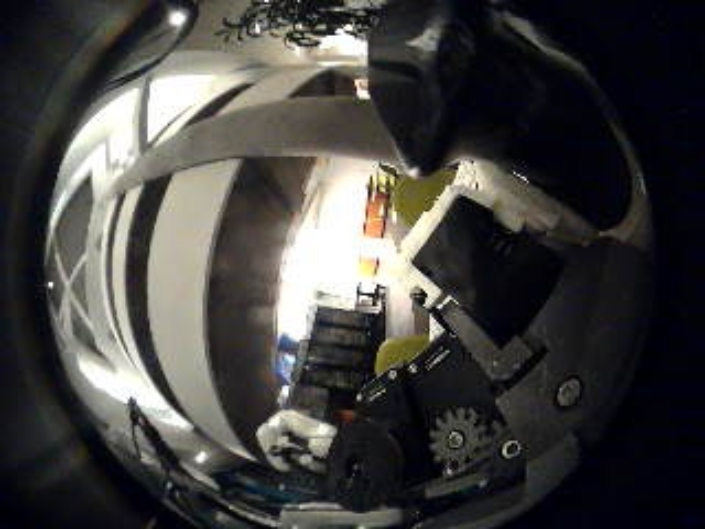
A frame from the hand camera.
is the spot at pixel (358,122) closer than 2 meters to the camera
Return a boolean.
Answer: true
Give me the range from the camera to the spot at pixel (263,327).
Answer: 2587 millimeters
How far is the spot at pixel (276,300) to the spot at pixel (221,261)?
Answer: 1652 millimeters
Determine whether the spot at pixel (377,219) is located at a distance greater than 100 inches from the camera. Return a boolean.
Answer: true
